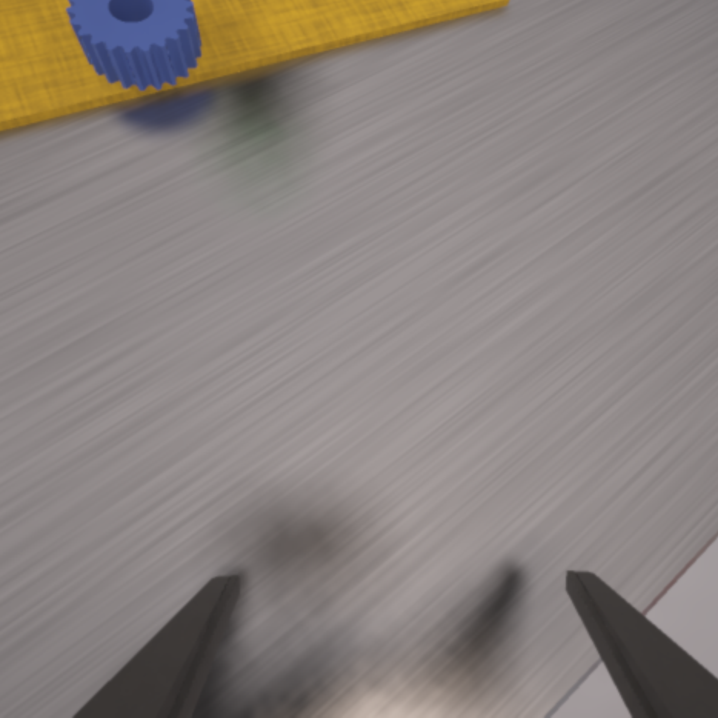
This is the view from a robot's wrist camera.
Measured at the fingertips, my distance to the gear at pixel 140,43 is 5.5 in.
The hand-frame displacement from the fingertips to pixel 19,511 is 3.1 in left, 0.4 in up and 0.3 in forward.
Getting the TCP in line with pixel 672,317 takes 3.0 in right and 1.7 in up.
